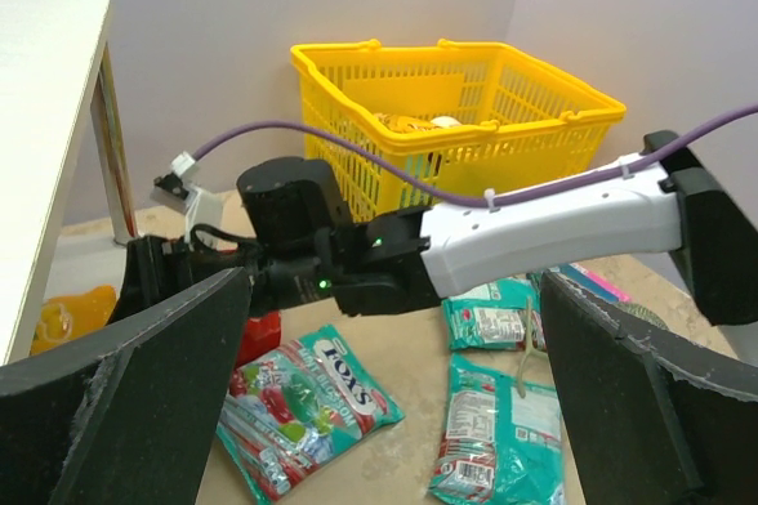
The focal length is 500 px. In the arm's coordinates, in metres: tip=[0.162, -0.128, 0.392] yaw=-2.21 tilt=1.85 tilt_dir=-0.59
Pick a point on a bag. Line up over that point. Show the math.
Bag: pixel (299, 405)
Going straight down, the gripper lands at: (380, 352)
Gap right in the picture ≈ -0.053 m
Gap up in the picture ≈ 0.196 m, ignoring height (the point only appears below the landing spot because of the viewpoint)
Picture right, in the arm's axes = (cos(yaw), sin(yaw)) = (cos(-2.21), sin(-2.21)) = (-0.597, -0.803)
Picture up, in the arm's axes = (-sin(yaw), cos(yaw)) = (0.803, -0.597)
Move = gap right × picture right + gap up × picture up = -0.053 × (-0.597, -0.803) + 0.196 × (0.803, -0.597) = (0.189, -0.074) m
New position = tip + move = (0.162, -0.128) + (0.189, -0.074) = (0.351, -0.202) m
Distance to move = √(0.189² + (-0.074)²) = 0.203 m
Lined up before the move (within 0.02 m)? 0.203 ≥ 0.02, so no
